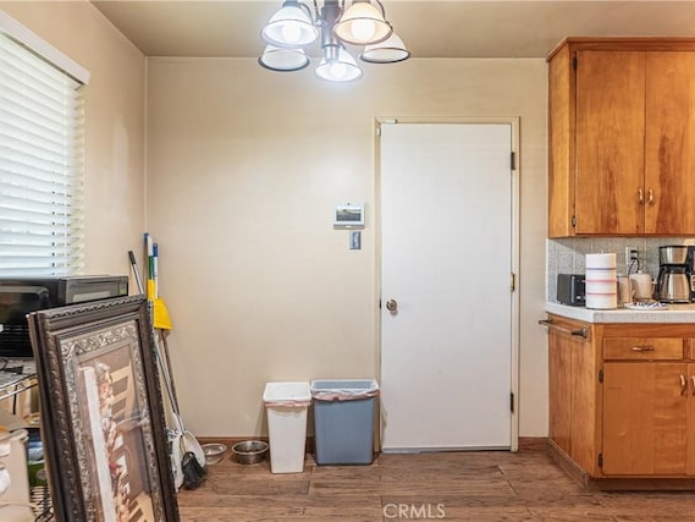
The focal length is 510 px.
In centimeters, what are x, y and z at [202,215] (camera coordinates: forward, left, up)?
(331, 92, 29)

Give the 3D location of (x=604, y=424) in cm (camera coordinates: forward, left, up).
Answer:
(266, -135, -86)

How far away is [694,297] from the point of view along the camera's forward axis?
10.2 ft

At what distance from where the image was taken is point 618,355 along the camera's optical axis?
265 centimetres

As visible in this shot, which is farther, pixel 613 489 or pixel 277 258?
pixel 277 258

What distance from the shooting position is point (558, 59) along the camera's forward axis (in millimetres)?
3106

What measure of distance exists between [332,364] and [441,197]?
4.18 feet

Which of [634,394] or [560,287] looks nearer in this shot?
[634,394]

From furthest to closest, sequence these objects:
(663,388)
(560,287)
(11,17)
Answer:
(560,287) → (663,388) → (11,17)

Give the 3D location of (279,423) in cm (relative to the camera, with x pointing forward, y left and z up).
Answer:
(301, 40, -95)

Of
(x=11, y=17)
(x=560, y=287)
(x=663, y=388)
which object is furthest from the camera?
(x=560, y=287)

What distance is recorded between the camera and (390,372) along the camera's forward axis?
3264 mm

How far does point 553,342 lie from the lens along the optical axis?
10.5ft

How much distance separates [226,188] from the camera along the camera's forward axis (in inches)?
130

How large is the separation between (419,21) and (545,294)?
6.00ft

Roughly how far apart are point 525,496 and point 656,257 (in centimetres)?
173

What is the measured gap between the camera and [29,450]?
179 cm

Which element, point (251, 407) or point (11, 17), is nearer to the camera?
point (11, 17)

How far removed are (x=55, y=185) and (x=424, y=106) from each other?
2125 millimetres

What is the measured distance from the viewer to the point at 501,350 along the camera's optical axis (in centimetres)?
326

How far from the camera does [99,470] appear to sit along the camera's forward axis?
171 cm

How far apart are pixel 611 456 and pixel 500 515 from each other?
27.5 inches

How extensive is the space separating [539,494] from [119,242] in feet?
8.78
